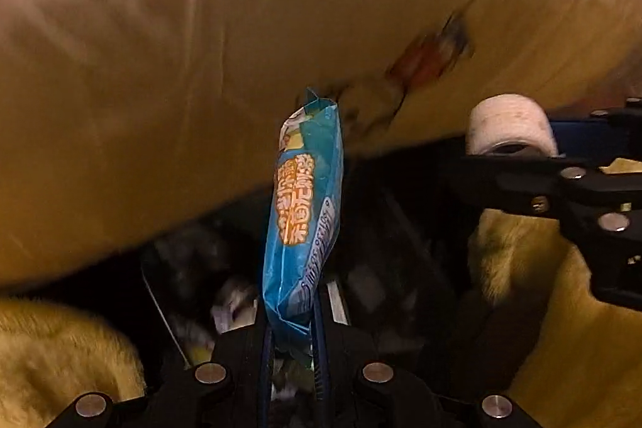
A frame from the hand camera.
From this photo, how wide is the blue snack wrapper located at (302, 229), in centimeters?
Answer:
Around 1.9 centimeters
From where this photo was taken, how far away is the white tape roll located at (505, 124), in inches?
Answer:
Around 4.6 inches
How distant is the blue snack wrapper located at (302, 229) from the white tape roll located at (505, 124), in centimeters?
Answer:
Around 7.8 centimeters
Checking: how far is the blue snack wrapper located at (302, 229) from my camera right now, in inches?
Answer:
Around 4.1 inches
